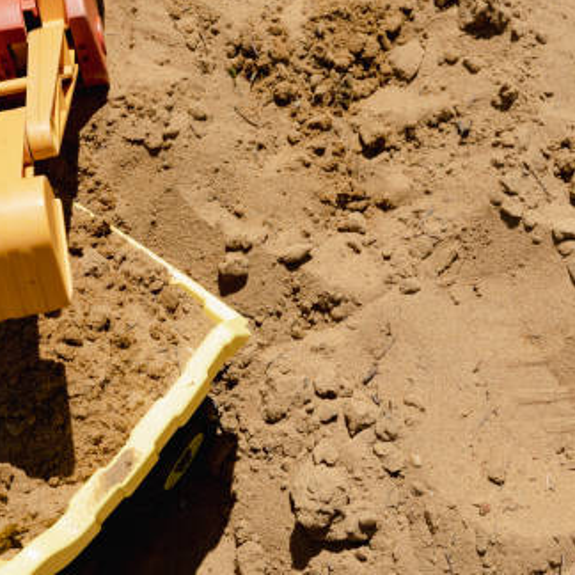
- Straight-line distance, the yellow toy excavator at (11,121) to the black tire at (180,455)? In millimetres, please.
= 208
